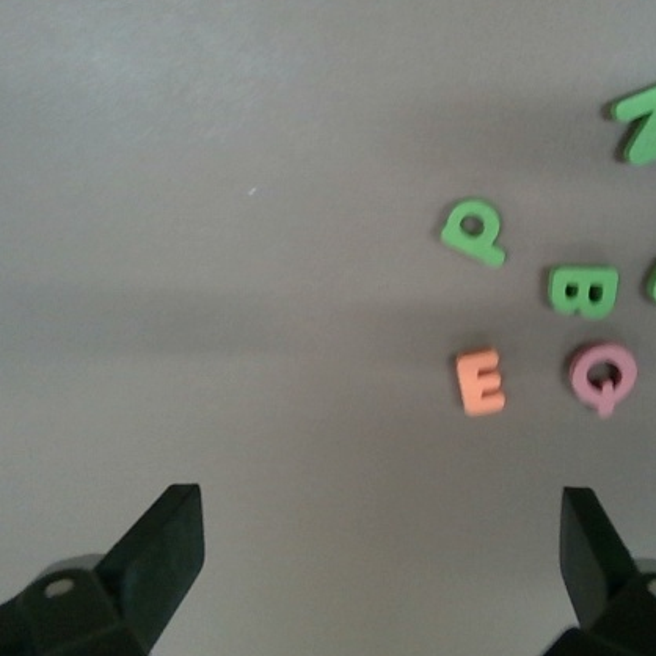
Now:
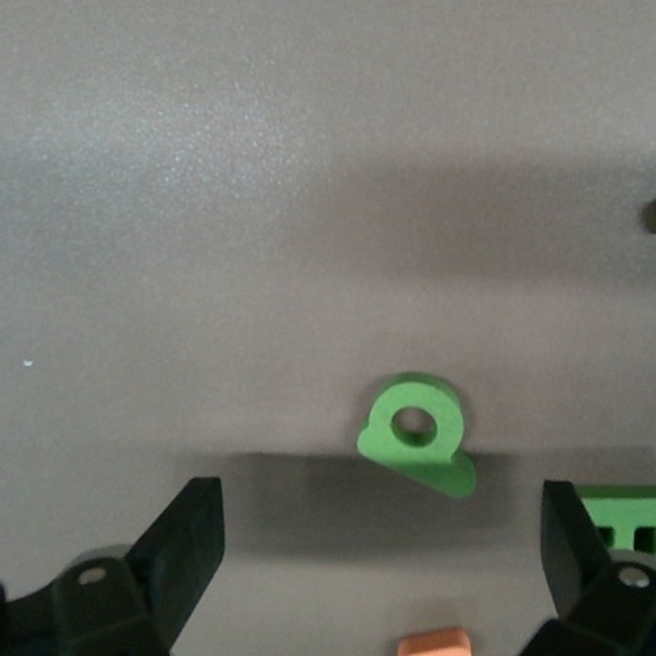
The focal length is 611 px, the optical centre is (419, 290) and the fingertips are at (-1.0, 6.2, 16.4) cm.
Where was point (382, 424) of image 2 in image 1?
[454, 225]
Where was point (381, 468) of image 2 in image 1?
[452, 250]
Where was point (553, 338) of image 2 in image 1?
[548, 180]
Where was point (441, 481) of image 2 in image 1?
[485, 259]
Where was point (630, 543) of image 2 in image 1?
[586, 295]
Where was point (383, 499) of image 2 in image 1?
[452, 270]
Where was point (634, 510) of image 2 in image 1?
[590, 275]
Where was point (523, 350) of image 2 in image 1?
[532, 186]
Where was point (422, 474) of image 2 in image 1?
[475, 255]
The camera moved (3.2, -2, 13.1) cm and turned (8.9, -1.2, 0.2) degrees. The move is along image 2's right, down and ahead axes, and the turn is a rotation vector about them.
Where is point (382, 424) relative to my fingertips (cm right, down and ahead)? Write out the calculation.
Match in image 1: (454, 225)
Lens distortion: small
With the camera's turn undone = (454, 225) rotated by (-8.9, 1.2, -0.2) degrees = (467, 320)
Disparity in y = 320 − 424 = -104 px
Pixels from centre = 320 − 290 = 30 px
Depth = (focal length × move down − pixels from centre × move ahead) ÷ disparity = (611 × (-2) − 30 × 13.1) ÷ (-104) = (-1222 − 393) ÷ (-104) = -1615 ÷ (-104) = 15.5 cm
Right of the camera = (x − centre x) × depth ÷ focal length = (382 − 419) × 15.5 ÷ 611 = -0.9 cm
Down from the camera = (y − centre y) × depth ÷ focal length = (424 − 290) × 15.5 ÷ 611 = 3.4 cm
From the fingertips = (right, down, depth) − fingertips = (-0.9, 3.4, 15.5) − (-1.0, 6.2, 16.4) = (0.1, -2.8, -0.9) cm
Between the fingers? no
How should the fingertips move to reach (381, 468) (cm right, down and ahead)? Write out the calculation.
Match in image 1: (452, 250)
Lens distortion: small
With the camera's turn undone = (452, 250) rotated by (-8.9, 1.2, -0.2) degrees = (465, 345)
Disparity in y = 345 − 468 = -123 px
Pixels from centre = 345 − 290 = 55 px
Depth = (focal length × move down − pixels from centre × move ahead) ÷ disparity = (611 × (-2) − 55 × 13.1) ÷ (-123) = (-1222 − 720.5) ÷ (-123) = -1942.5 ÷ (-123) = 15.8 cm
Right of the camera = (x − centre x) × depth ÷ focal length = (381 − 419) × 15.8 ÷ 611 = -1.0 cm
Down from the camera = (y − centre y) × depth ÷ focal length = (468 − 290) × 15.8 ÷ 611 = 4.6 cm
From the fingertips = (right, down, depth) − fingertips = (-1.0, 4.6, 15.8) − (-1.0, 6.2, 16.4) = (0.0, -1.6, -0.6) cm
Between the fingers? maybe
